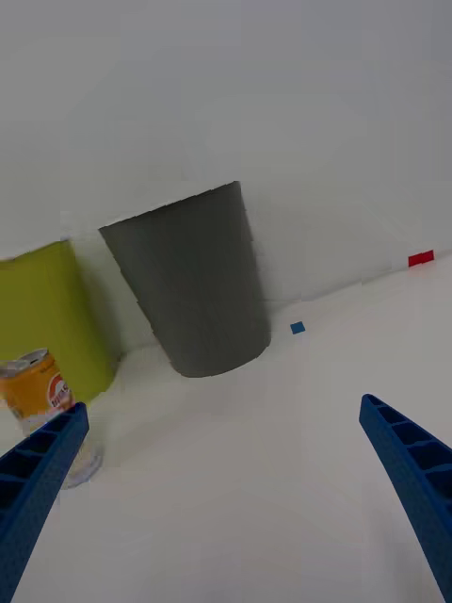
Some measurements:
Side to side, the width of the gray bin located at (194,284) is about 16.5 centimetres.
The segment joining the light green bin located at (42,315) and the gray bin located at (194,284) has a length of 21.0 centimetres.
